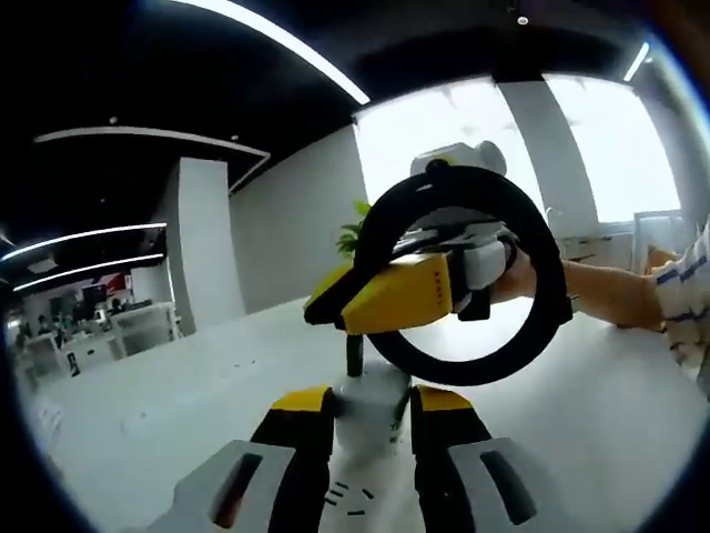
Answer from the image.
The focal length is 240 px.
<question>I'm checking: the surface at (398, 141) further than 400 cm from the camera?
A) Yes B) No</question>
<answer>B) No</answer>
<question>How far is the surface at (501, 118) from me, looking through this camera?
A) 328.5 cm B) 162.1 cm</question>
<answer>B) 162.1 cm</answer>
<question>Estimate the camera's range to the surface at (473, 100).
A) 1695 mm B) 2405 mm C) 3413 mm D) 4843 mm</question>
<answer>A) 1695 mm</answer>
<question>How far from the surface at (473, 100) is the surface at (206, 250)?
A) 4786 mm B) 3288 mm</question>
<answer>B) 3288 mm</answer>
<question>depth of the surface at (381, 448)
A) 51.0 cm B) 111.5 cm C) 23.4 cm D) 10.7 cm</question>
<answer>D) 10.7 cm</answer>
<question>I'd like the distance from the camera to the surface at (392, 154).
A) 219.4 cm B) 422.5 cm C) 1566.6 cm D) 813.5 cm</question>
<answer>A) 219.4 cm</answer>
